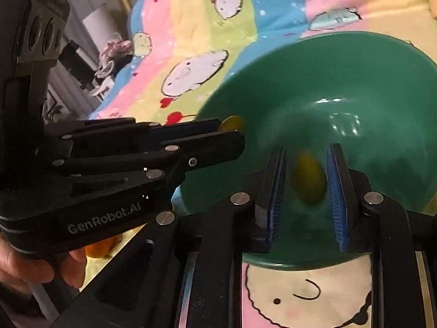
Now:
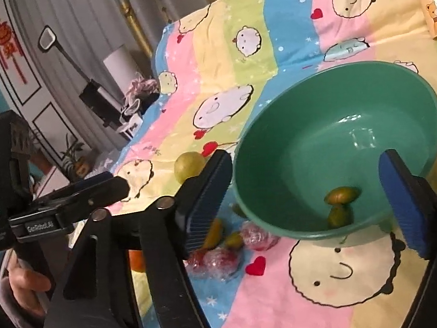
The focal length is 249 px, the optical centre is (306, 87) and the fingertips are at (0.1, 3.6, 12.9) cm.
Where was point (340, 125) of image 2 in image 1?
[321, 106]
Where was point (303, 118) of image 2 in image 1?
[278, 93]
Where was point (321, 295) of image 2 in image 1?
[281, 315]
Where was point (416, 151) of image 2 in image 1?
[411, 149]
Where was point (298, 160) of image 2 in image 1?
[267, 143]
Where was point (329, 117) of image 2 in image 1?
[309, 94]
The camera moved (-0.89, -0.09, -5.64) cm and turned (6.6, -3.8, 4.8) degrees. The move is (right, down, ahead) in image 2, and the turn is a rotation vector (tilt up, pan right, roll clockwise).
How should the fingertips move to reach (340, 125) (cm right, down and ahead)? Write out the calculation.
Match in image 1: (321, 106)
Lens distortion: small
Without the rotation = (321, 106) rotated by (-6.6, 3.8, -4.8) degrees = (341, 133)
Shift in y = 133 − 125 = 8 px, too small to triangulate
Depth by eye ≈ 31.7 cm
Right of the camera = (x − centre x) × depth ÷ focal length = (340 − 306) × 31.7 ÷ 249 = 4.3 cm
Down from the camera = (y − centre y) × depth ÷ focal length = (125 − 87) × 31.7 ÷ 249 = 4.8 cm
From the fingertips = (right, down, depth) − fingertips = (4.3, 4.8, 31.7) − (0.1, 3.6, 12.9) = (4.2, 1.2, 18.8) cm
Between the fingers? no
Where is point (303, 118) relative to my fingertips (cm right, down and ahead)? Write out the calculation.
Match in image 1: (278, 93)
Lens distortion: small
Without the rotation = (278, 93) rotated by (-6.6, 3.8, -4.8) degrees = (296, 123)
Shift in x = 296 − 303 = -7 px, too small to triangulate
Depth by eye ≈ 32.0 cm
Right of the camera = (x − centre x) × depth ÷ focal length = (303 − 306) × 32.0 ÷ 249 = -0.4 cm
Down from the camera = (y − centre y) × depth ÷ focal length = (118 − 87) × 32.0 ÷ 249 = 4.0 cm
From the fingertips = (right, down, depth) − fingertips = (-0.4, 4.0, 32.0) − (0.1, 3.6, 12.9) = (-0.5, 0.4, 19.1) cm
Between the fingers? no
